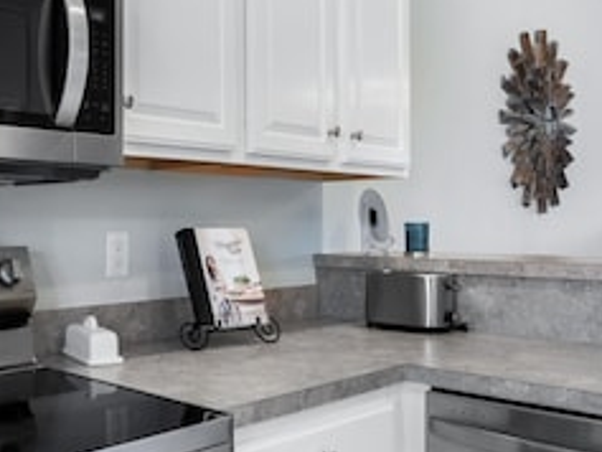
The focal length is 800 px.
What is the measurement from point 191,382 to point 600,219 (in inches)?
150

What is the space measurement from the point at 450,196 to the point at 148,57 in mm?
2061

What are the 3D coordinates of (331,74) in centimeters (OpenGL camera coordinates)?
(6, 38, -213)

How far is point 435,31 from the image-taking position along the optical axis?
3335 millimetres

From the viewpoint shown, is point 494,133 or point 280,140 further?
point 494,133

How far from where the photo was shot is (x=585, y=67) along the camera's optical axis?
4689 mm

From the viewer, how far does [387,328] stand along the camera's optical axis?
2384mm

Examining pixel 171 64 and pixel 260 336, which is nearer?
pixel 171 64

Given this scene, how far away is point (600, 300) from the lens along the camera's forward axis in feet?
7.27

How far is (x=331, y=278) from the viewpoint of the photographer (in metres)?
2.59

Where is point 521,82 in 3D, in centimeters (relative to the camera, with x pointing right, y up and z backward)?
(93, 63, -393)

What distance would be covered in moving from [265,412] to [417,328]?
3.24 ft

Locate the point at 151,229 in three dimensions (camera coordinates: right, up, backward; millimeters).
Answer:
(-384, -10, -2013)

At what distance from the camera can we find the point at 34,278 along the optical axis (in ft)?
5.52

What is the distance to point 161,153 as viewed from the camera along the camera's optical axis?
5.43 ft

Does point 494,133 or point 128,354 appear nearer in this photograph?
point 128,354

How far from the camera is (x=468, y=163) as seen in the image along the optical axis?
11.8 ft

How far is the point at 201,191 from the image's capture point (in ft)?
7.16

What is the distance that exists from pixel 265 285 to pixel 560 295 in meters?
0.76

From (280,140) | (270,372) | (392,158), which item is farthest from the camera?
(392,158)

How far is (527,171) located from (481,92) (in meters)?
0.52

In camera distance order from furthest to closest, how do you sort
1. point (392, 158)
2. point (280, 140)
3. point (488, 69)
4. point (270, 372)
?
point (488, 69)
point (392, 158)
point (280, 140)
point (270, 372)

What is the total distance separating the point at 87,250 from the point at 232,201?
0.56 meters
